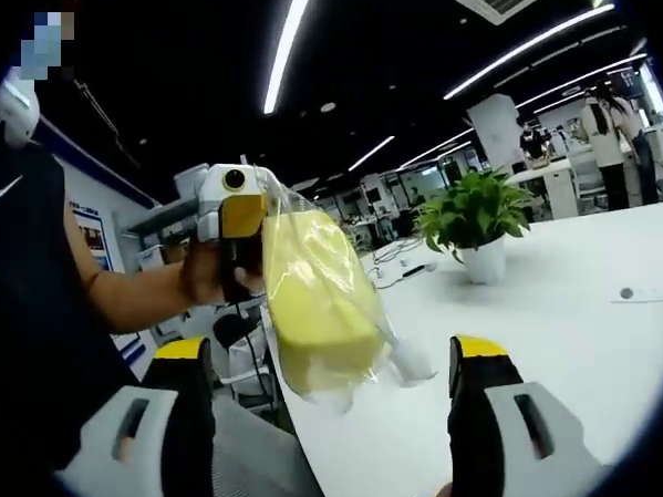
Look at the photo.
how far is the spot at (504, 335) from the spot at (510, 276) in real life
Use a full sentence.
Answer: The segment joining the spot at (510, 276) and the spot at (504, 335) has a length of 28.7 cm.
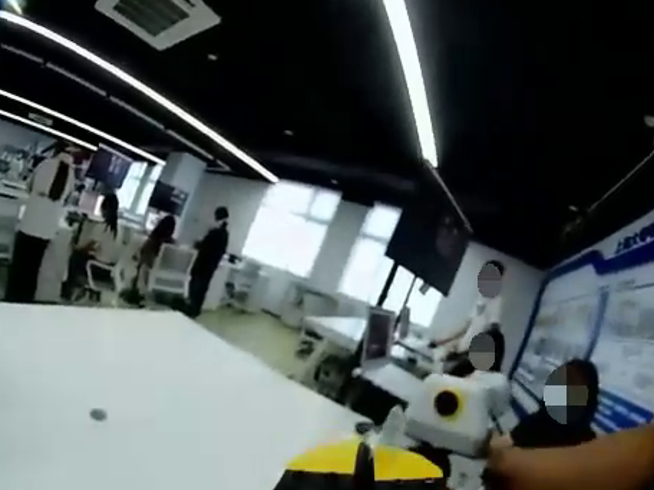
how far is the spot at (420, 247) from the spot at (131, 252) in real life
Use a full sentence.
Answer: The segment joining the spot at (131, 252) and the spot at (420, 247) has a length of 329.8 cm.
